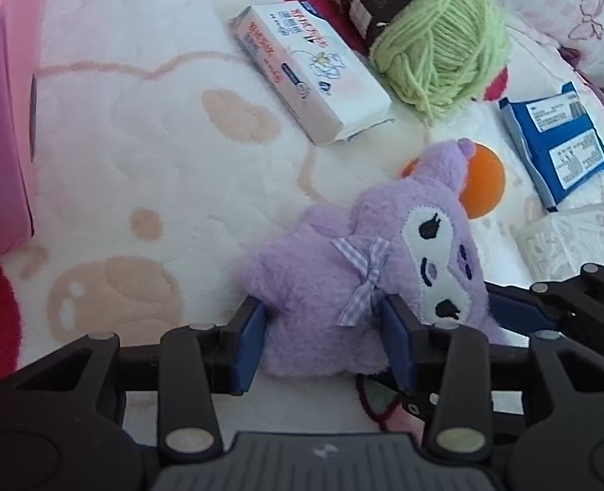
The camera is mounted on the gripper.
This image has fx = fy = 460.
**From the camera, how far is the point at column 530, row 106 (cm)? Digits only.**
28.9

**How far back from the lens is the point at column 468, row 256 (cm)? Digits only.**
17.7

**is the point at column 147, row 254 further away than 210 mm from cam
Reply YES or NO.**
NO.

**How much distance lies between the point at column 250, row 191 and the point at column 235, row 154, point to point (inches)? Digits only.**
0.7

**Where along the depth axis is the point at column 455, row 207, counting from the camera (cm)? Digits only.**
17.8

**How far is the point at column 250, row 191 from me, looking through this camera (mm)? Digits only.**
185

